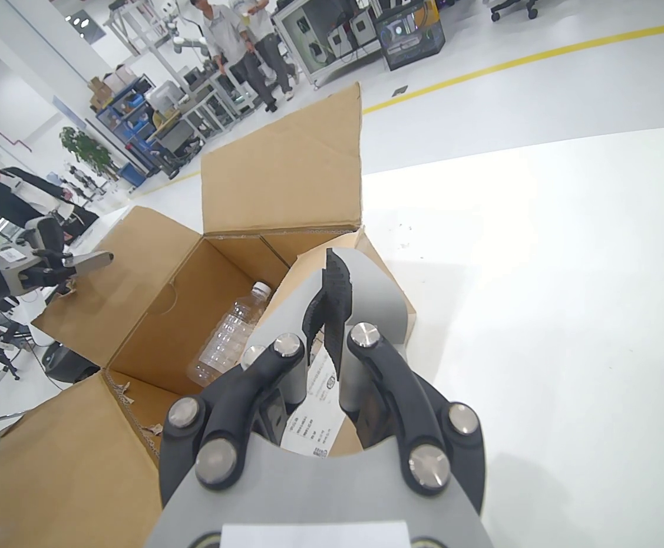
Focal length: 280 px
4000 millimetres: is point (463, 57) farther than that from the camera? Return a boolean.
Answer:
False
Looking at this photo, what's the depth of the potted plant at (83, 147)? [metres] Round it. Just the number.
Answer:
4.65
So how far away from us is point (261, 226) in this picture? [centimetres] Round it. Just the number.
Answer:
34
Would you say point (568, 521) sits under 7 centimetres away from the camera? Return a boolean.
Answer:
False
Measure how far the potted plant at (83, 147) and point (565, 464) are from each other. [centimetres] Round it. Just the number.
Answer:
681
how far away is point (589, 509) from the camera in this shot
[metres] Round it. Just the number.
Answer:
0.18
